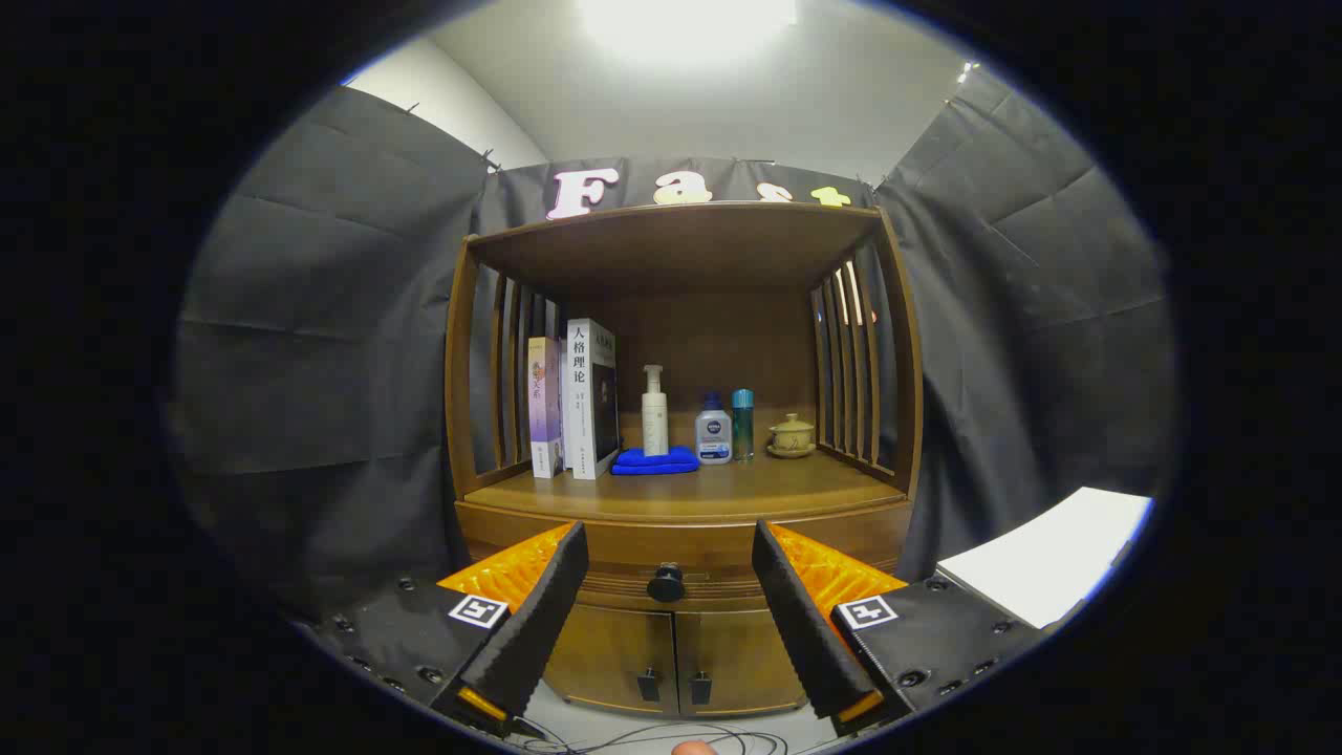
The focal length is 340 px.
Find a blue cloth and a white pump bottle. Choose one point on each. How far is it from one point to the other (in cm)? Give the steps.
Blue cloth: at (677, 462), depth ≈ 52.1 cm
White pump bottle: at (654, 400), depth ≈ 58.1 cm
Gap across the image ≈ 11.7 cm
Depth gap = 58.1 - 52.1 = 6.0 cm
Distance = sqrt(gap across the image^2 + depth gap^2) = sqrt(11.7^2 + 6.0^2) = 13.1 cm
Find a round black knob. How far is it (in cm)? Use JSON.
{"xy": [664, 585], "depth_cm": 27.4}
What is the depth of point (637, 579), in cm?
31.5
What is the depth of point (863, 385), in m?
0.46
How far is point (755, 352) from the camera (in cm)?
66.9
